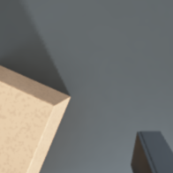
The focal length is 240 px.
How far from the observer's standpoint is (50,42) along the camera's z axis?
27.2 cm

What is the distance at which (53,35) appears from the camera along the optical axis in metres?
0.271

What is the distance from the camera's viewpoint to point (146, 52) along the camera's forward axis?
0.262m

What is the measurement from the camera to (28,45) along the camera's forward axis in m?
0.274

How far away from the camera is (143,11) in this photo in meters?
0.260
